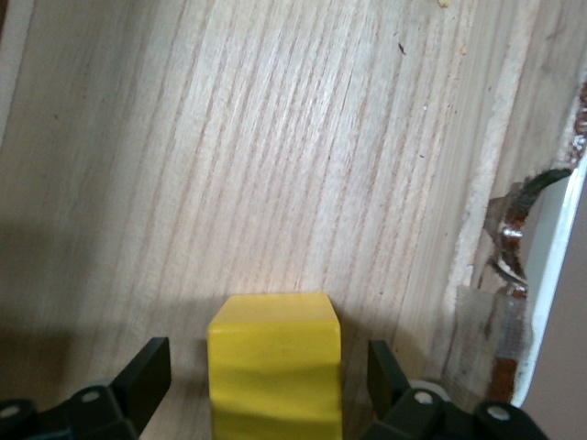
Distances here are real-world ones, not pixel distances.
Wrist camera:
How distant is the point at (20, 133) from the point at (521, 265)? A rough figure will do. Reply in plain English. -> The real-world distance between the point at (521, 265) and the point at (20, 133) is approximately 24 cm.
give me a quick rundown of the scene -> A yellow block sits on a light wood-grain surface at the bottom of the frame, between two open black gripper fingers. The right edge of the surface looks damaged, with rough brown patches and what looks like clear tape next to a pale strip.
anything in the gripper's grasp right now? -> nothing, the fingers are open
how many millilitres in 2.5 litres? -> 2500 ml
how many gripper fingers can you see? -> Two black gripper fingers are visible.
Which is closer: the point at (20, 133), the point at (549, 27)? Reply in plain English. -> Of the point at (20, 133) and the point at (549, 27), the camera is closer to the point at (549, 27).
